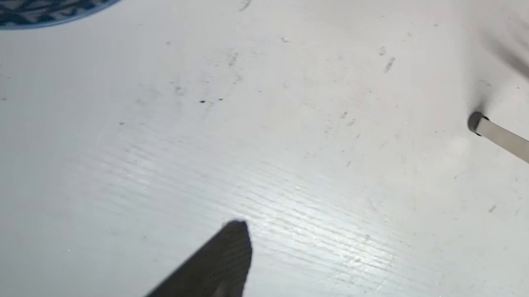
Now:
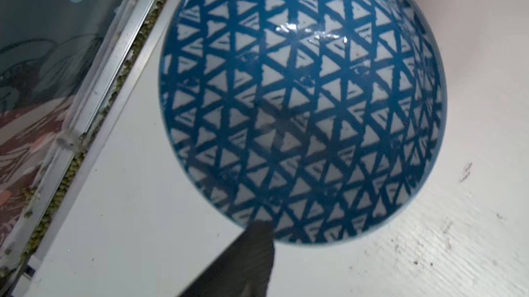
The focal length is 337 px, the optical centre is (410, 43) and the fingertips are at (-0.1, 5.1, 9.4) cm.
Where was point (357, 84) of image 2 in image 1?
out of view
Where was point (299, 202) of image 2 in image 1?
[14, 0]
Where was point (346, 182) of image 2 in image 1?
out of view
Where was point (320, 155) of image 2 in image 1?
out of view
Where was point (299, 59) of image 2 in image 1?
out of view
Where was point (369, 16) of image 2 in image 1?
out of view
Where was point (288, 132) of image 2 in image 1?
out of view
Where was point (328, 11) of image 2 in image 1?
out of view
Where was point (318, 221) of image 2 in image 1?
[42, 9]
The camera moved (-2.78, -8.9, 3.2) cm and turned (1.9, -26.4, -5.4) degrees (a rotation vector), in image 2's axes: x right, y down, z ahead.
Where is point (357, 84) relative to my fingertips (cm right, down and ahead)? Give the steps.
Same point in image 1: out of view, so can't triangulate
Depth ≈ 17.8 cm
Right of the camera ≈ -2.8 cm
Down from the camera ≈ 2.0 cm
Offset = (right, down, depth) - fingertips = (-2.8, 2.0, 17.8) - (-0.1, 5.1, 9.4) = (-2.7, -3.1, 8.4) cm
Between the fingers? no
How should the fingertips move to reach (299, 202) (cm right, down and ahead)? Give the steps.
Same point in image 1: (14, 0)
Lens distortion: small
With the camera's turn undone = (14, 0) rotated by (-1.9, 26.4, 5.4) degrees = (269, 2)
Parallax in y = 2 - 202 = -200 px
Pixels from centre = 2 - 43 = -41 px
Depth = (focal length · move down - pixels from centre · move ahead) / parallax = (337 · (-8.9) - (-41) · 3.2) / (-200) = (-2999.3 - (-131.2)) / (-200) = -2868.1 / (-200) = 14.3 cm
Right of the camera ≈ -4.7 cm
Down from the camera ≈ 6.3 cm
Offset = (right, down, depth) - fingertips = (-4.7, 6.3, 14.3) - (-0.1, 5.1, 9.4) = (-4.6, 1.2, 4.9) cm
Between the fingers? no
